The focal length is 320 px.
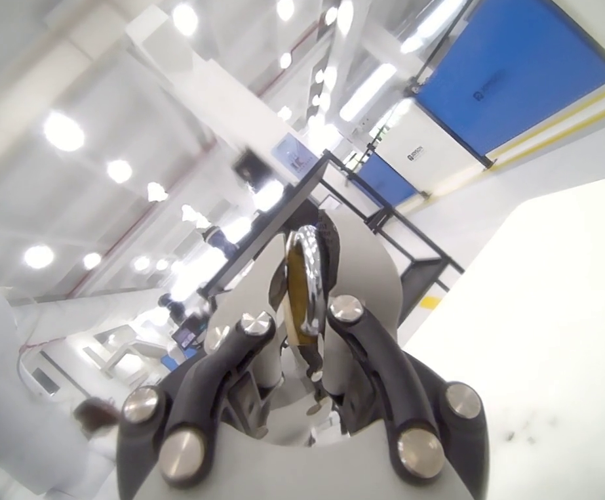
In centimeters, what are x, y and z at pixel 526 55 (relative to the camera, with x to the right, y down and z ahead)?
(155.7, -135.5, 202.8)

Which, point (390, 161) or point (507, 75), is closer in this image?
point (507, 75)

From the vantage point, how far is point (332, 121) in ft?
18.364

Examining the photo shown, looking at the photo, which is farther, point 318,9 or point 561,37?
point 318,9

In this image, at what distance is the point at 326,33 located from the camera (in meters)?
4.586

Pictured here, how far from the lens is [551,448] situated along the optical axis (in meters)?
0.259

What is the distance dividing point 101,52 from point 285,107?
3232 millimetres

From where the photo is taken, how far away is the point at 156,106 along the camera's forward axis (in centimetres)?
361.1

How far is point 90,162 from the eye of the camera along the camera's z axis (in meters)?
3.470

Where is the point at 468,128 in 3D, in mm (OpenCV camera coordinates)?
(1631, -1191, 2987)

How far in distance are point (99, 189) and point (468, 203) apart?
4218mm

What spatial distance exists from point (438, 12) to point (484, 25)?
3029mm

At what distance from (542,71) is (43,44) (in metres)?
3.595

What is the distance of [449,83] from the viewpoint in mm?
2666

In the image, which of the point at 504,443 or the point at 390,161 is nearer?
the point at 504,443

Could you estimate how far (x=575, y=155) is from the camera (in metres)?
1.800

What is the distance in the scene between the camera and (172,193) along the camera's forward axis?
509.6cm
